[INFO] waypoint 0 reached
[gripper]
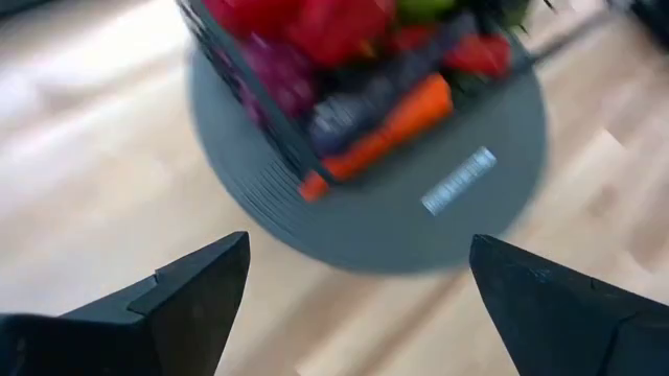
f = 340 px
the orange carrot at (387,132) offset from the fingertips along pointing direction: 6 inches.
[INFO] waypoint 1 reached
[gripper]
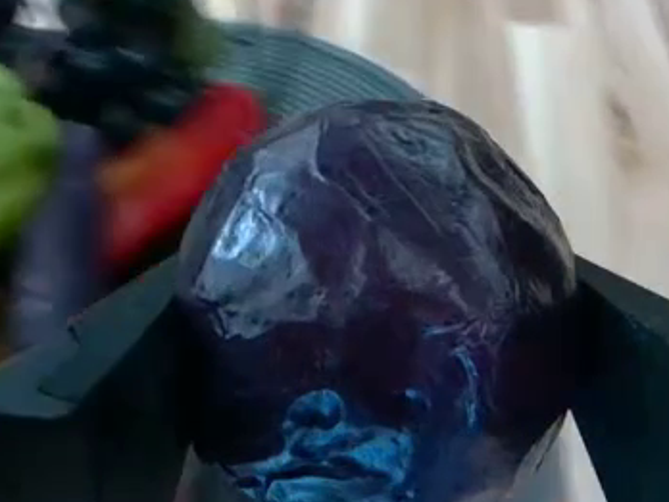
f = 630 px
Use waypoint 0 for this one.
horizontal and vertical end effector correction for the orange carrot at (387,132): 1 inch to the right, 0 inches up.
